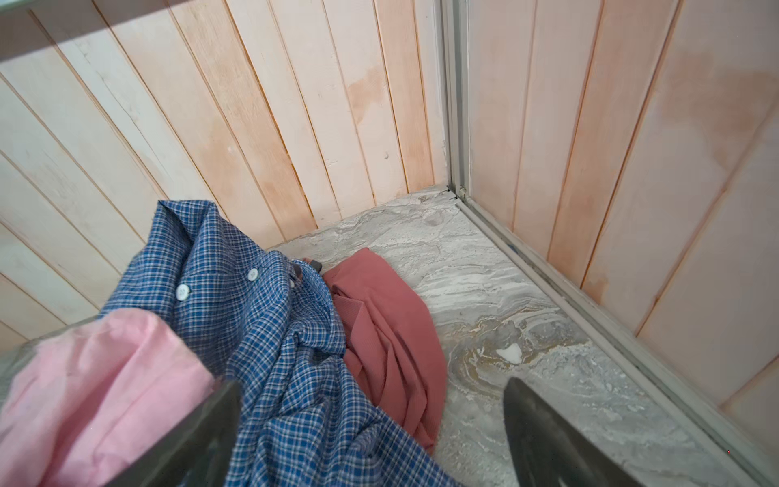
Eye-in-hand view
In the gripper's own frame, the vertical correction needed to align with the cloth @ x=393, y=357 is 113 mm down.
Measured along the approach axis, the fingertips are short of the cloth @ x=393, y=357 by 112 mm.
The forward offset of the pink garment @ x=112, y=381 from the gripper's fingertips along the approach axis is 53 mm.
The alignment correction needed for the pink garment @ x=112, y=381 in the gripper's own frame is 161 mm to the left and 63 mm down.
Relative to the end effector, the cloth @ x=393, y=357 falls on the right.
